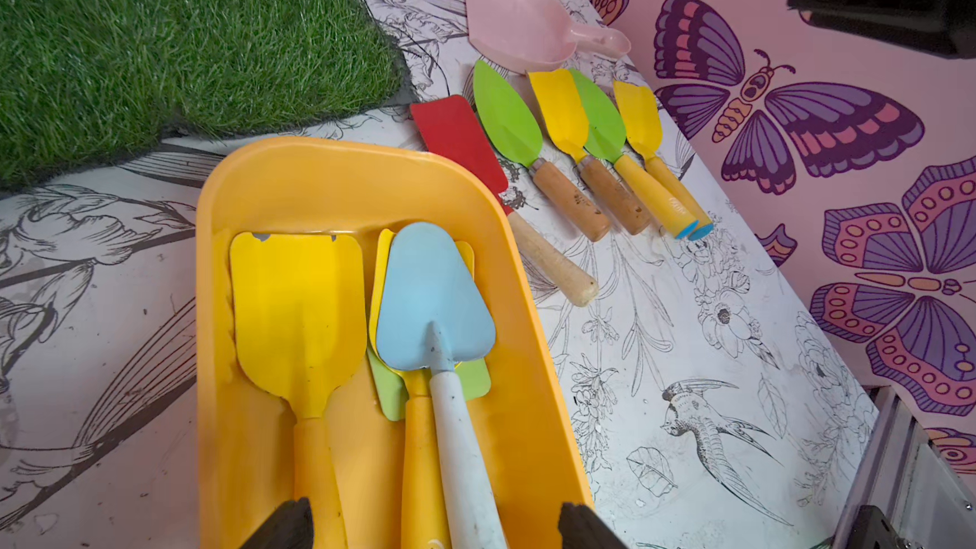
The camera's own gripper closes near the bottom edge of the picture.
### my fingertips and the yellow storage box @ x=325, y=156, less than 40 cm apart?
yes

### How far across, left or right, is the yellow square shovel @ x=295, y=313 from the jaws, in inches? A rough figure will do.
left 3

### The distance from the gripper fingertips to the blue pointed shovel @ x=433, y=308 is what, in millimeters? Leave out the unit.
146

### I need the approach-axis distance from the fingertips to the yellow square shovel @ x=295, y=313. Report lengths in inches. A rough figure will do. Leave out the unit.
5

